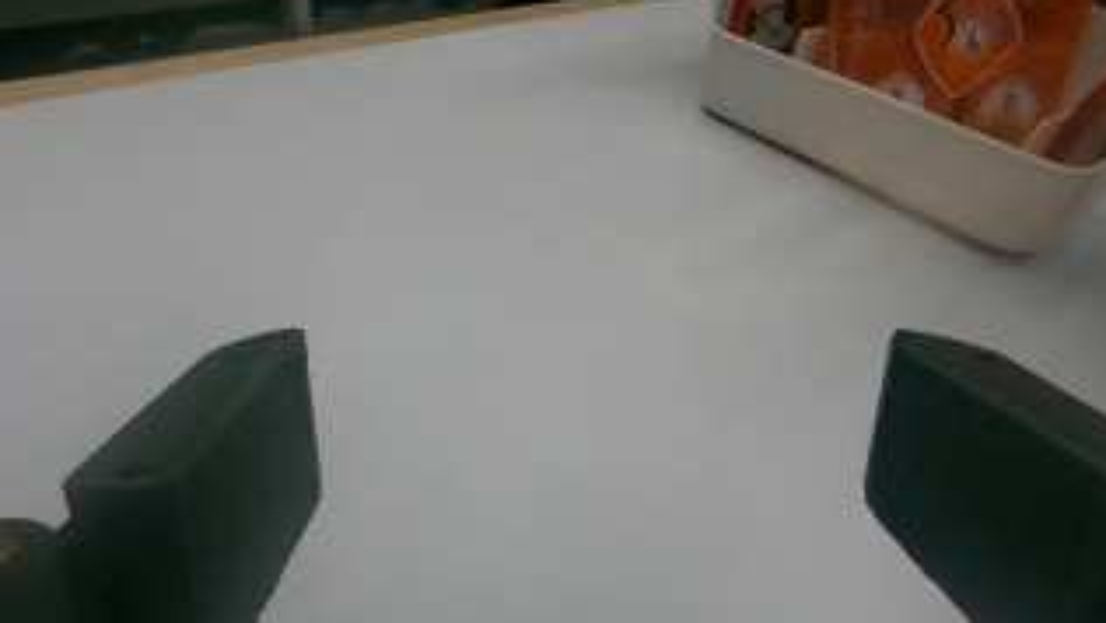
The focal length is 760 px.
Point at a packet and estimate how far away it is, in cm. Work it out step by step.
Pixel: (964, 47)
Endpoints: (820, 66), (1069, 66)
Apparent size = 1069 − 820 = 249 px
Actual size ≈ 13.3 cm
Distance from the camera = focal length × actual size ÷ apparent size = 760 × 13.3 ÷ 249 = 40.6 cm
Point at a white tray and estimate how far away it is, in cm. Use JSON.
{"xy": [985, 187], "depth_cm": 36.6}
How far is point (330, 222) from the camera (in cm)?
32.2
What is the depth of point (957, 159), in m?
0.37
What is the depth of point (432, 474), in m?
0.23
